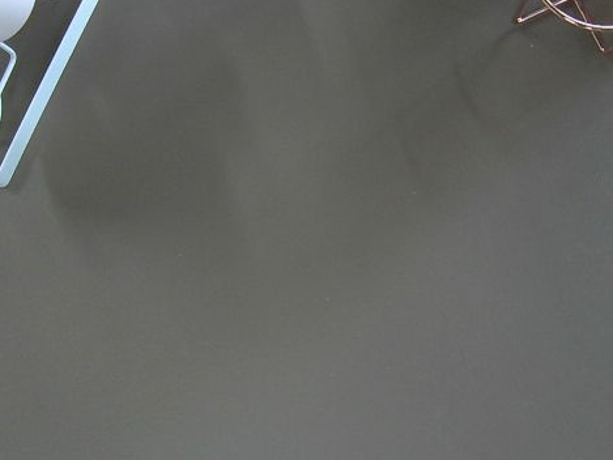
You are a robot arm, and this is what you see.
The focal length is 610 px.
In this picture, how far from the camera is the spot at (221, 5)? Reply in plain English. The spot at (221, 5) has a depth from the camera of 41 centimetres.
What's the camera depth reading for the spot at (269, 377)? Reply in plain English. The distance between the lens and the spot at (269, 377) is 39 centimetres.
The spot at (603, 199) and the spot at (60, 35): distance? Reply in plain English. Measured in 3D, the distance from the spot at (603, 199) to the spot at (60, 35) is 37 centimetres.
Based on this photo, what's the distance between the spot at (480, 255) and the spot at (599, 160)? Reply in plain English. Straight-line distance, the spot at (480, 255) to the spot at (599, 160): 10 centimetres.
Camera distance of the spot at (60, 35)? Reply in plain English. From where the picture was taken, the spot at (60, 35) is about 42 centimetres away.
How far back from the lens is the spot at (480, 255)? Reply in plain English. As far as I can tell, the spot at (480, 255) is 38 centimetres from the camera.
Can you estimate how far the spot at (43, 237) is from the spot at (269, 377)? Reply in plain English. Measured point to point, the spot at (269, 377) and the spot at (43, 237) are 18 centimetres apart.
